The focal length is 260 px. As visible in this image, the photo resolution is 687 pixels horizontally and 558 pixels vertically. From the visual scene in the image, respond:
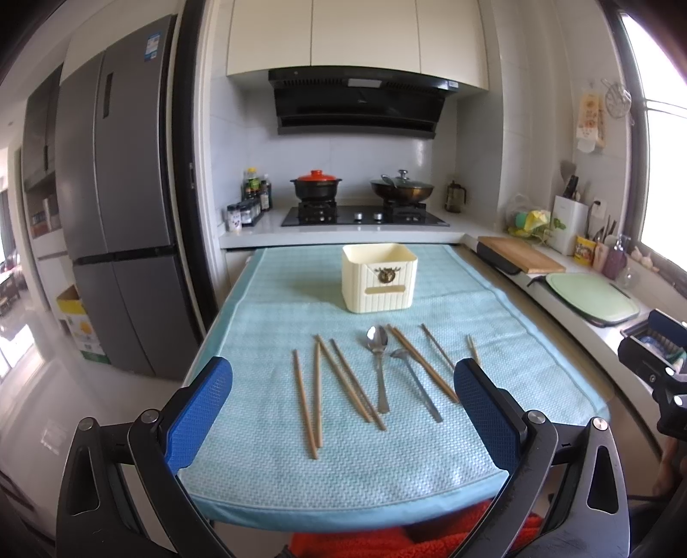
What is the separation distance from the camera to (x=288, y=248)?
0.997 meters

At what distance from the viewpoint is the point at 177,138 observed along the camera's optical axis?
0.717 meters

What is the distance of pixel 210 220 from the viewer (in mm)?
885

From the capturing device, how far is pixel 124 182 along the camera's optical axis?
0.761m

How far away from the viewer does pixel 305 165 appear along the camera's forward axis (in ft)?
4.595

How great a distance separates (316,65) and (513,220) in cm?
113.0

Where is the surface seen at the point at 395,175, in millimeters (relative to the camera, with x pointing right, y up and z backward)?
(318, 644, -1463)

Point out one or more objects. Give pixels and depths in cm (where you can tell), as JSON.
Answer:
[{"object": "steel spoon", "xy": [379, 369], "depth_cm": 44.8}, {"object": "cream utensil box", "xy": [380, 277], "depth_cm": 57.3}, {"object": "darker small spoon", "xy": [421, 389], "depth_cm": 39.2}, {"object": "fridge", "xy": [116, 215]}, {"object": "light blue cloth", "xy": [266, 309], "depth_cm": 61.8}]

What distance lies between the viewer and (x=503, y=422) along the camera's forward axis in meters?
0.065

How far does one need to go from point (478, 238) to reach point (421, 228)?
25.0 cm

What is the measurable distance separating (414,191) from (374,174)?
1.370 feet

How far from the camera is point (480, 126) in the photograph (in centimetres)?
108.2

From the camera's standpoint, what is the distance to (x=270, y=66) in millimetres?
830

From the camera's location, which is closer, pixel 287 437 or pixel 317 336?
pixel 287 437

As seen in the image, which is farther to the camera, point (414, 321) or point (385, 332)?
point (414, 321)

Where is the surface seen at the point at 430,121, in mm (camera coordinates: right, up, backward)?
(486, 891, -1199)

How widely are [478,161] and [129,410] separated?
7.779ft

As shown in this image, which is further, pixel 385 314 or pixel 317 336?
pixel 385 314
